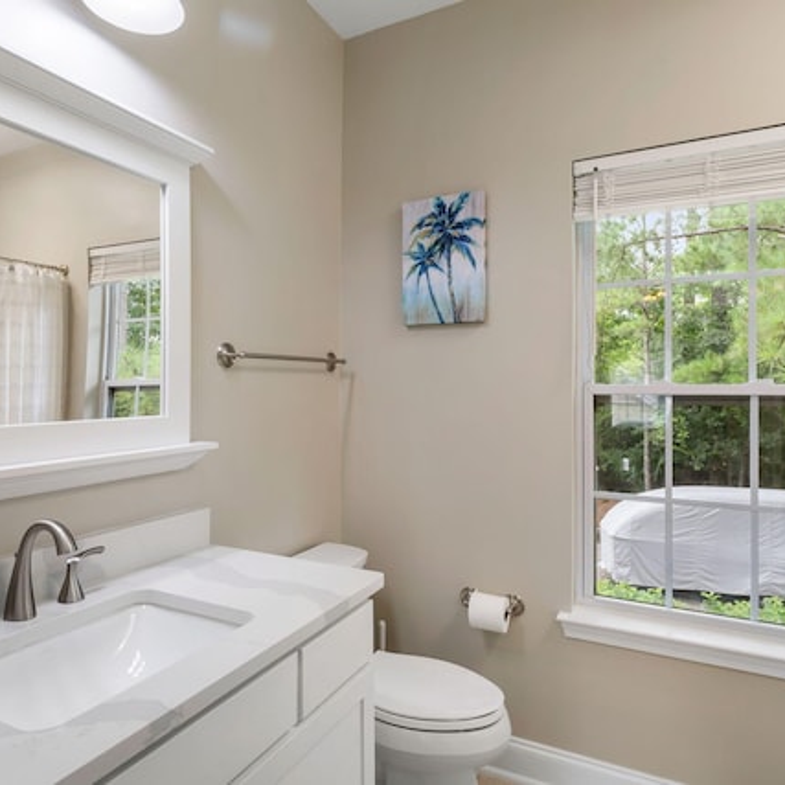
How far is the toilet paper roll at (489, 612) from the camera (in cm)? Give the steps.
Endpoints: (467, 612), (510, 612)
True size ≈ 14.3 cm
Size in pixels = 510 − 467 = 43 px
Focal length ≈ 570 px
Distance = focal length × true size / size in pixels = 570 × 14.3 / 43 = 189.6 cm
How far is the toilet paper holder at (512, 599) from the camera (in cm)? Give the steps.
Endpoints: (459, 594), (525, 608)
True size ≈ 22.8 cm
Size in pixels = √((525 − 459)² + (608 − 594)²) = 67 px
Distance = focal length × true size / size in pixels = 570 × 22.8 / 67 = 194.0 cm
